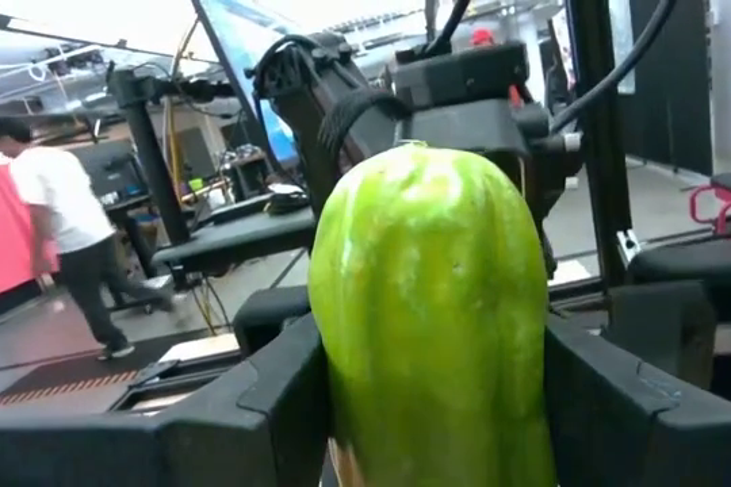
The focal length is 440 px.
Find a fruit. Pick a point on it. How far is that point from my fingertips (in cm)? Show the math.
Where the fingertips would meet: pixel (431, 324), depth ≈ 11.0 cm
Fruit: pixel (428, 277), depth ≈ 7.4 cm
Ahead = object depth - fingertip depth = 7.4 - 11.0 = -3.6 cm
Right of the fingertips ≈ -0.4 cm
Down from the fingertips ≈ -1.4 cm
Total distance = sqrt(ahead^2 + right^2 + down^2) = sqrt((-3.6)^2 + (-0.4)^2 + (-1.4)^2) = 3.9 cm
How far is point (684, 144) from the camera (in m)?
3.566
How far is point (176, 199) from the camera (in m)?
1.024
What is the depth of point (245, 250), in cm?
97.9
